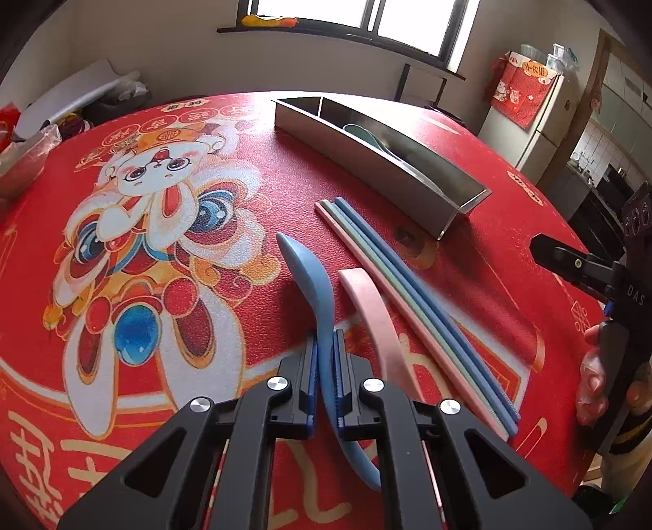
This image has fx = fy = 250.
* **the blue spoon seen at (310, 277) range from camera:** 12.6 centimeters.
* **the pink spoon seen at (371, 310) distance to camera:** 13.0 centimeters.
* **nearer item, the fridge seen at (506, 138) vs the red tablecloth seen at (204, 285):** The red tablecloth.
* **measured depth of the point at (354, 314):** 14.9 centimeters.
* **extra camera distance the point at (346, 296) compared to the point at (324, 319):** 3.7 centimeters.
* **the point at (287, 402) depth estimate:** 7.4 centimeters.
* **the point at (387, 61) camera range:** 101.3 centimeters.
